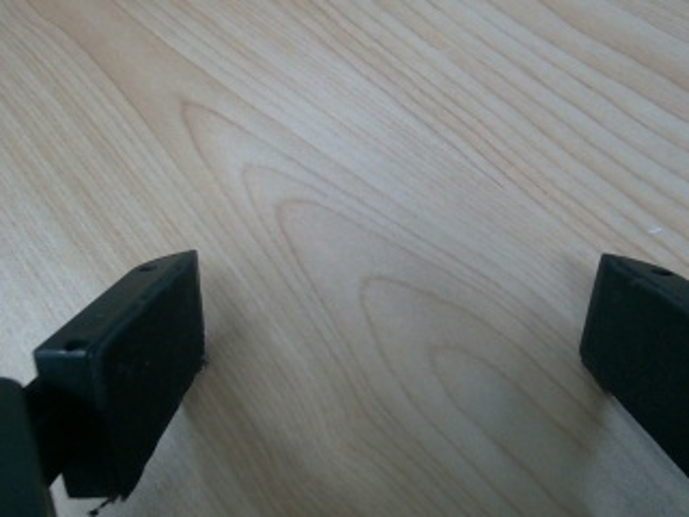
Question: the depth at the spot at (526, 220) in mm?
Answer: 117

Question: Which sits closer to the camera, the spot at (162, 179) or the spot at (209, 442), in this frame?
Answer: spot at (209, 442)

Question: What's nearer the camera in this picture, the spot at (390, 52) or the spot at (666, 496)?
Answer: spot at (666, 496)

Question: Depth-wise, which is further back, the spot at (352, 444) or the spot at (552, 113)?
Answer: spot at (552, 113)

